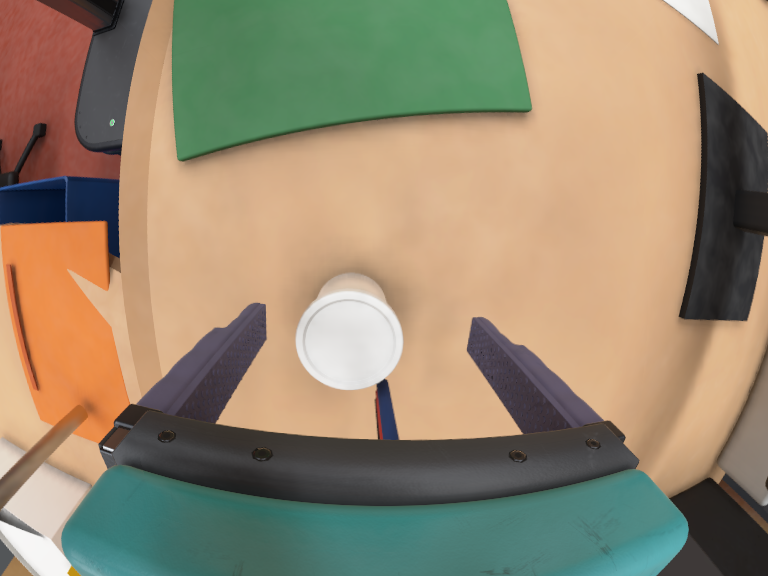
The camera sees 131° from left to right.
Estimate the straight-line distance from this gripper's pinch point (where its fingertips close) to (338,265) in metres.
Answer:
0.11

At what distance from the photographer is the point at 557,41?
0.25 metres

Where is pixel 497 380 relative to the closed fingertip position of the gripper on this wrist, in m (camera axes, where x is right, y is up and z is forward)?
(0.067, -0.022, -0.046)

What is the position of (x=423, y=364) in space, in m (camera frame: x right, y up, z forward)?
(0.039, -0.076, 0.328)

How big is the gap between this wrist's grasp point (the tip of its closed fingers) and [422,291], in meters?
0.11

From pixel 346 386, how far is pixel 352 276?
0.09m

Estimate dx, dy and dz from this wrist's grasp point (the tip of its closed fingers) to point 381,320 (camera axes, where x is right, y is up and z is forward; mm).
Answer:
(7, 4, 18)

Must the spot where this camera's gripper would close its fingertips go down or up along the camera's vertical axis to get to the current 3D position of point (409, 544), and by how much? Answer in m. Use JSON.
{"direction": "down", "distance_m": 0.017}

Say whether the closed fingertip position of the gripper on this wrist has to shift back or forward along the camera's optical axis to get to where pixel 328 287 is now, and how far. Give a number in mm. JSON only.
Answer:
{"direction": "forward", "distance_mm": 58}

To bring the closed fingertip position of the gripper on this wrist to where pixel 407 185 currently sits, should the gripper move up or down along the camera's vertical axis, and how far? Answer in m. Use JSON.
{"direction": "up", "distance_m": 0.115}

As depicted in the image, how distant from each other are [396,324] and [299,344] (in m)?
0.07

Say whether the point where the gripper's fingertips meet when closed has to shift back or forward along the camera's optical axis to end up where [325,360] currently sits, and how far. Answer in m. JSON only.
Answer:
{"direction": "forward", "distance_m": 0.023}

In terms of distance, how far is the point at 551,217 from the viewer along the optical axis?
0.30 m

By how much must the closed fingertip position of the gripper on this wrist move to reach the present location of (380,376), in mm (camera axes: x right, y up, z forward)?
(7, -37, 27)

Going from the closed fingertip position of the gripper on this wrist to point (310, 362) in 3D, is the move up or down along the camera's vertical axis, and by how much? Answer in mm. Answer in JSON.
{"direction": "down", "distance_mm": 27}

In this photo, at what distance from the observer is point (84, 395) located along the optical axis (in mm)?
353

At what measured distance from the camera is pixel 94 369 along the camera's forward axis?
0.34 m

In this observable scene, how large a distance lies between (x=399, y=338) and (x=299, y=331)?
68mm

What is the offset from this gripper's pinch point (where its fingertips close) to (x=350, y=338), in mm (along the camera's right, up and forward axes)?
(-14, -9, 20)

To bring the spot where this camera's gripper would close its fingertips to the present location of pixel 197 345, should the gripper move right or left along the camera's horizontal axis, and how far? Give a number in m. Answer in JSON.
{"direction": "left", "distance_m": 0.073}
